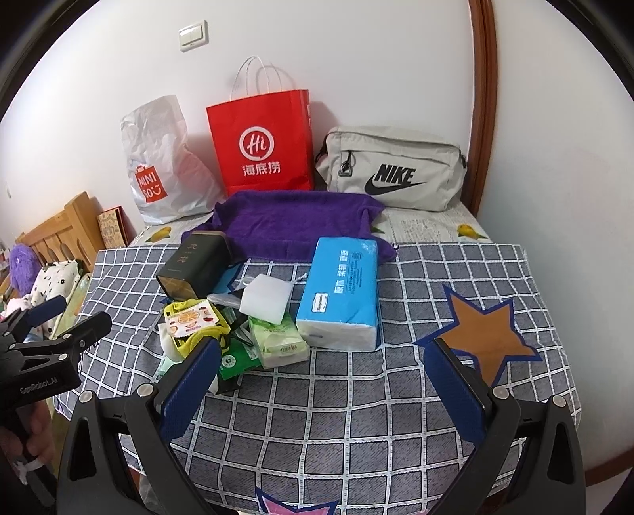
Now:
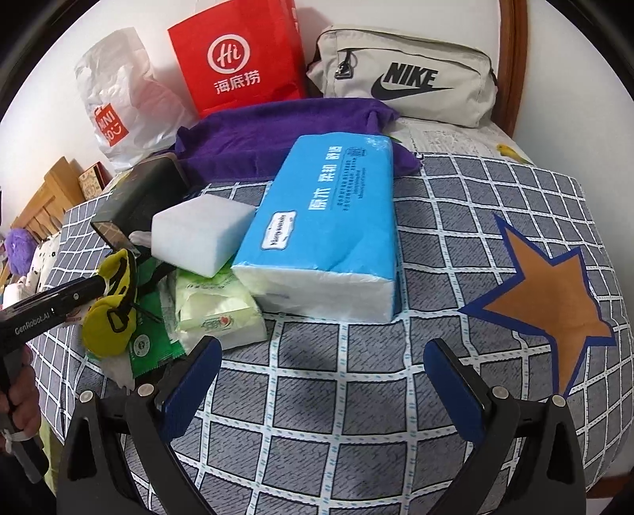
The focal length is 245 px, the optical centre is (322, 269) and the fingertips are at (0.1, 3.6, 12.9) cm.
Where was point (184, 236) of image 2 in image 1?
[264, 302]
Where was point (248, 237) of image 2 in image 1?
[302, 304]
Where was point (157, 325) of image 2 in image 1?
[239, 350]
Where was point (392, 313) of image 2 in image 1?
[375, 346]
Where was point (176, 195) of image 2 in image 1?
[223, 263]
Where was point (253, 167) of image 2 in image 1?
[285, 252]
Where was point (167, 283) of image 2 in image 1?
[247, 325]
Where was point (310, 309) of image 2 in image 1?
[331, 344]
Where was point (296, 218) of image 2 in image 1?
[328, 297]
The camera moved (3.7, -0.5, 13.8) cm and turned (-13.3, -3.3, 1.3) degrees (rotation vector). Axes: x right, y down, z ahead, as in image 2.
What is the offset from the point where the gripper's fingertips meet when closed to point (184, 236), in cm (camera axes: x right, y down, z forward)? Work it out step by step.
Match in image 1: (264, 302)
Lens distortion: too large to triangulate
Depth by eye ≈ 12.8 cm
Right of the camera ≈ -8.2 cm
Down from the camera ≈ -2.0 cm
Offset = (right, down, depth) - fingertips = (-8.2, -2.0, 12.8) - (0.1, 3.6, 12.9) = (-8.3, -5.6, -0.1) cm
Between the fingers? no
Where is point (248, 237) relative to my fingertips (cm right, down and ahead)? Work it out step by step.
Match in image 1: (302, 304)
Lens distortion: small
Without the rotation = (302, 304) rotated by (13.3, 3.3, -1.3) degrees = (316, 247)
Parallax in x = 316 - 248 = 68 px
Pixels from centre = 316 - 322 = -6 px
Depth = (focal length × move right - pixels from centre × move ahead) / parallax = (245 × 3.7 - (-6) × 13.8) / 68 = (906.5 - (-82.8)) / 68 = 989.3 / 68 = 14.5 cm
Right of the camera ≈ -4.5 cm
Down from the camera ≈ -2.0 cm
Offset = (right, down, depth) - fingertips = (-4.5, -2.0, 14.5) - (0.1, 3.6, 12.9) = (-4.6, -5.6, 1.6) cm
Between the fingers? no
